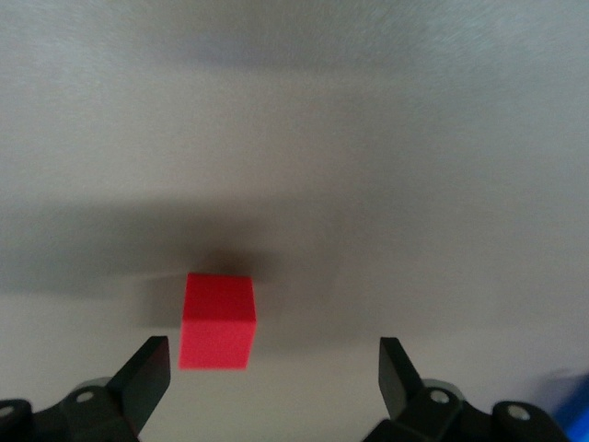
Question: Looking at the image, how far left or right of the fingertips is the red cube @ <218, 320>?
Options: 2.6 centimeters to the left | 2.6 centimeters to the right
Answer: 2.6 centimeters to the left

